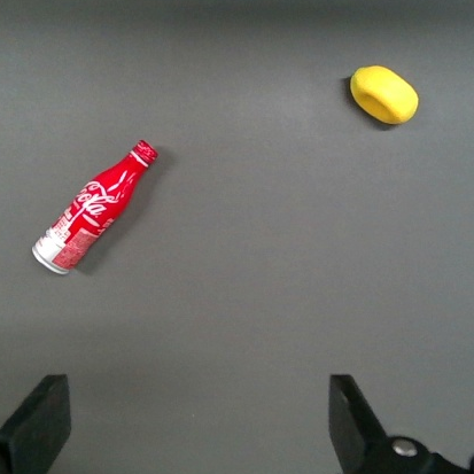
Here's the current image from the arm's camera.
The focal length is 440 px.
(1) open gripper how much for the red bottle in cm? Number only.
Solution: 5.1
(2) I need the length of the red bottle. Use cm. Number only.
Solution: 18.7
(3) From this vantage point, how far off is the red bottle in cm? Number only.
Solution: 51.0
